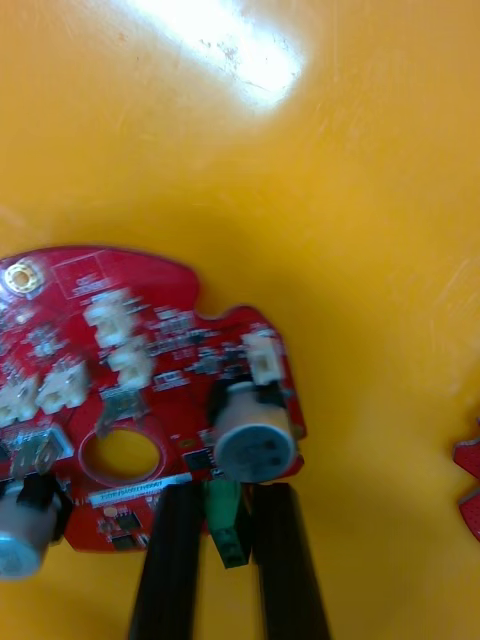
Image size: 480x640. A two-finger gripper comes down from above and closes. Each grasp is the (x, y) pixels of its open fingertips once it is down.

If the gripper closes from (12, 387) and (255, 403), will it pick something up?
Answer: No

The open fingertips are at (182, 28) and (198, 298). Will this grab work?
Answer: No

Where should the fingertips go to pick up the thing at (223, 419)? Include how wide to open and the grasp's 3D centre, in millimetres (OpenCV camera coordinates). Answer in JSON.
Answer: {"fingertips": [[158, 298], [324, 483]], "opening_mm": 64, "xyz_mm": [5, 21, 88]}

